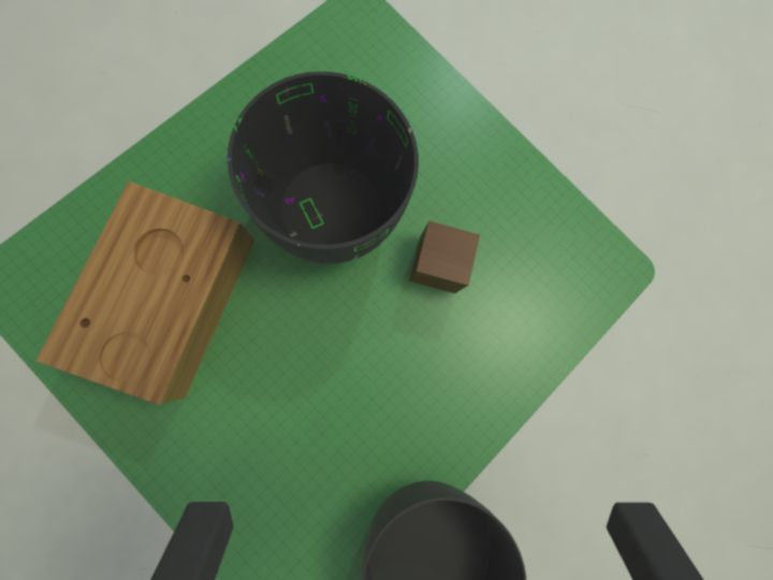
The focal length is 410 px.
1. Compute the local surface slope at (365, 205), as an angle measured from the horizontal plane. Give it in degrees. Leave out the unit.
0
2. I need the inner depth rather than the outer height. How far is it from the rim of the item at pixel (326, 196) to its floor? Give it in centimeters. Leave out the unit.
10.1
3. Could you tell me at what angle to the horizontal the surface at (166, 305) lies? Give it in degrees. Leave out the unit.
0
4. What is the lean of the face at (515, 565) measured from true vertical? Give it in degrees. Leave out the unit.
2
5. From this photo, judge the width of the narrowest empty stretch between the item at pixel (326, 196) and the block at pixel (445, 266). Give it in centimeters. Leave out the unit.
2.5
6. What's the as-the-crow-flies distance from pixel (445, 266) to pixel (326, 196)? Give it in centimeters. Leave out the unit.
13.1
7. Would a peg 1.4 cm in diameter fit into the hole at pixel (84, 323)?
No.
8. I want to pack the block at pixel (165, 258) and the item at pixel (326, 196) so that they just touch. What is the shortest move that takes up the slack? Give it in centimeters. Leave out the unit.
1.3
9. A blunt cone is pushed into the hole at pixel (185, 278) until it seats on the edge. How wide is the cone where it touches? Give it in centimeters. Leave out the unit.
0.6
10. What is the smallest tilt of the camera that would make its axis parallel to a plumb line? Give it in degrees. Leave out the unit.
11
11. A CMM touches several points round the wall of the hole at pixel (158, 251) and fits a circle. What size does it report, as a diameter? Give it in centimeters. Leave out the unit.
3.7
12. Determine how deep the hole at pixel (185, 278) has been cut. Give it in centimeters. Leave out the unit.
0.8
